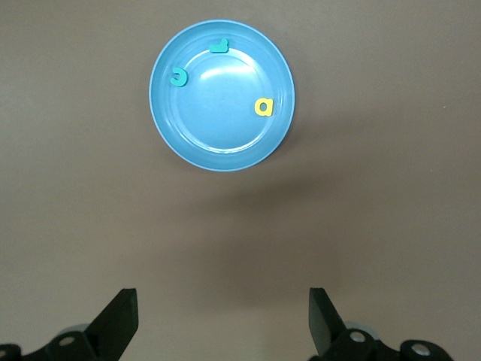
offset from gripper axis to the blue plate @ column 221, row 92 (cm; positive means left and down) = (2, -17)
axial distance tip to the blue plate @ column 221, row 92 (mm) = 258
